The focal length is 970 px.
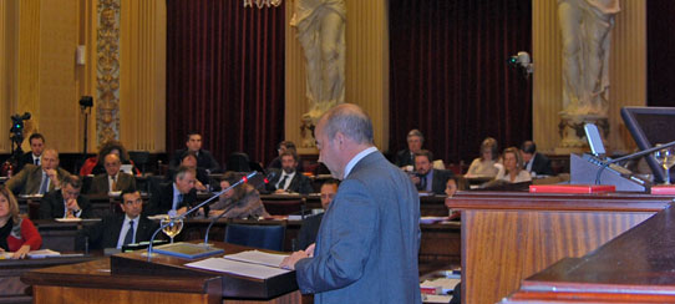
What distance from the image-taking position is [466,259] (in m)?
2.60

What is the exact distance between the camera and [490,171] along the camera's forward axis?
10.0 meters

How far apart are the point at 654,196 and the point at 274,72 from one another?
1070 cm

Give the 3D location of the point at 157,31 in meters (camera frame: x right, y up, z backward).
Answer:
(-2.33, 1.56, -12.76)

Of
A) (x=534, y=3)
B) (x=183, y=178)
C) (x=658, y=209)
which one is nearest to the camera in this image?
(x=658, y=209)

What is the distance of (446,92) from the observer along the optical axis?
1249cm

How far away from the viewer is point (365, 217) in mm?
2779

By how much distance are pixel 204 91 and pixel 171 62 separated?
0.61m

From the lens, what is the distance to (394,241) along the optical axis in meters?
2.88

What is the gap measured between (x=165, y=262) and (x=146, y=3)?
10121 millimetres

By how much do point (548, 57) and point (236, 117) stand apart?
427 cm

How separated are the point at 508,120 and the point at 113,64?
5.10 meters

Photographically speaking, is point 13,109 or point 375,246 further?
point 13,109

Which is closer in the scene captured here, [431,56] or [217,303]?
[217,303]

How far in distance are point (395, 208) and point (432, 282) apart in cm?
135

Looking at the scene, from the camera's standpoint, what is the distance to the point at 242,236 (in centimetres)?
550

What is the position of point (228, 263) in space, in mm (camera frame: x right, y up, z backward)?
(-341, -351, -3080)

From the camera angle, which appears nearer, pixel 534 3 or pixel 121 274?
pixel 121 274

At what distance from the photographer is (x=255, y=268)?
3.00 m

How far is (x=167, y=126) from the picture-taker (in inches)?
520

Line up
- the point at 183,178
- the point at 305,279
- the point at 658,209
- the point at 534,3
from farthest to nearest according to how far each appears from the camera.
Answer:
1. the point at 534,3
2. the point at 183,178
3. the point at 305,279
4. the point at 658,209

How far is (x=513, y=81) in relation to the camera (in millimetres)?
12171

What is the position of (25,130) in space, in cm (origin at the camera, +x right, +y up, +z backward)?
(-361, 25, -1151)
